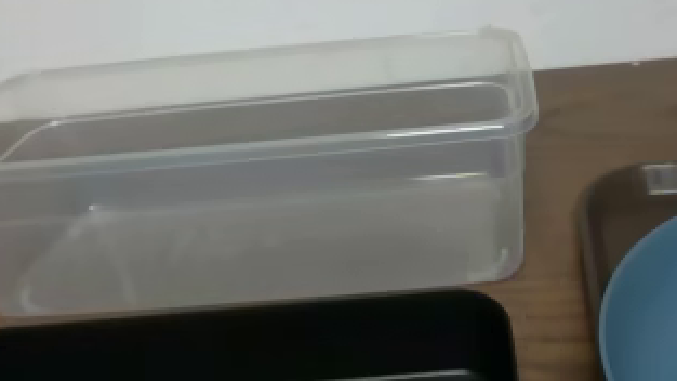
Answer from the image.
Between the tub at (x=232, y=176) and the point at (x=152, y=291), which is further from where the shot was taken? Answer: The point at (x=152, y=291), it's more distant.
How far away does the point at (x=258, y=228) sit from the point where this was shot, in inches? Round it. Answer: It's roughly 14 in from the lens.
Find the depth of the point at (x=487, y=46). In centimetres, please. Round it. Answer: The point at (x=487, y=46) sits about 40 cm away.
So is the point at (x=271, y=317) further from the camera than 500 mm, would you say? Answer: no
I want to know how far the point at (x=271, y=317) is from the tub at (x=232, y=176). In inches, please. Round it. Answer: Just about 3 in.
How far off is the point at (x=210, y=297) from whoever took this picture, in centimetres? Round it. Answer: The depth is 40 cm.
